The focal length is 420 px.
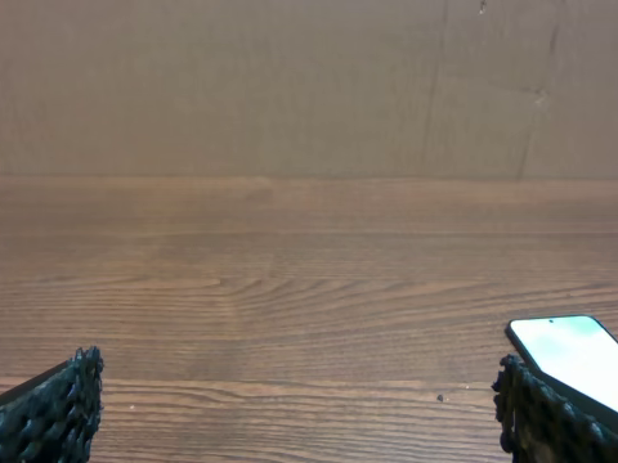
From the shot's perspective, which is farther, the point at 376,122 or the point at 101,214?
the point at 376,122

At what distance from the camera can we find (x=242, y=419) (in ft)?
0.891

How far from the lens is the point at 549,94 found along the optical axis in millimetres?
563

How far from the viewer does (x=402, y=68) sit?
0.547 metres

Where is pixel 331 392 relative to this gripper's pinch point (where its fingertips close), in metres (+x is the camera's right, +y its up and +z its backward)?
(0.018, -0.079, -0.196)

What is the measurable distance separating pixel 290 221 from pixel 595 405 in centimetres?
44.1

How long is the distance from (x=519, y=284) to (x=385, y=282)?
0.127 m

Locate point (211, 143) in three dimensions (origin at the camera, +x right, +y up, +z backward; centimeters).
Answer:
(-13.9, 12.6, -59.7)

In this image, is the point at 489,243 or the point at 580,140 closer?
the point at 489,243

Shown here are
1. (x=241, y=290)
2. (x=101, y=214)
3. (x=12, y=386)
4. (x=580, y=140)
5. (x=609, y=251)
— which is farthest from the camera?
(x=580, y=140)

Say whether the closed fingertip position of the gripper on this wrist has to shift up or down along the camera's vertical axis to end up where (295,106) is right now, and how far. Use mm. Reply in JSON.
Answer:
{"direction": "up", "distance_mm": 205}

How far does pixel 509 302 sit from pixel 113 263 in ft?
1.264

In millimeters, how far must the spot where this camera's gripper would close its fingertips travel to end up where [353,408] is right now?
206

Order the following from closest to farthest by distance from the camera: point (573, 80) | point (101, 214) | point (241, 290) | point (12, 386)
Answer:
point (12, 386)
point (241, 290)
point (101, 214)
point (573, 80)

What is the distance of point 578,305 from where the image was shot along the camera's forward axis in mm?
373

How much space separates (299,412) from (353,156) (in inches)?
16.01

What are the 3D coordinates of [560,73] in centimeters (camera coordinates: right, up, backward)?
(33.1, 20.8, -55.0)

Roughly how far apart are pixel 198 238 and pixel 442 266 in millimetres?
263

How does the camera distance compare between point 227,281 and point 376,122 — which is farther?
point 376,122

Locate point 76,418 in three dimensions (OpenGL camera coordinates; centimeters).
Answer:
(-4.9, -4.0, -8.7)

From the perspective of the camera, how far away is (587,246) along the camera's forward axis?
458 mm

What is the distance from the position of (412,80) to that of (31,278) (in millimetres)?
501

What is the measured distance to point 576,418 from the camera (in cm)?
7.1

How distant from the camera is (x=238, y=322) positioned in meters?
0.351

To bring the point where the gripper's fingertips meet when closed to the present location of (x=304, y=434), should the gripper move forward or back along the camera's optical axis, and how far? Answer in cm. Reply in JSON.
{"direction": "forward", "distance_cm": 16.9}

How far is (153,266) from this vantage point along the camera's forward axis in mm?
420

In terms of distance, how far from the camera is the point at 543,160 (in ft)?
1.994
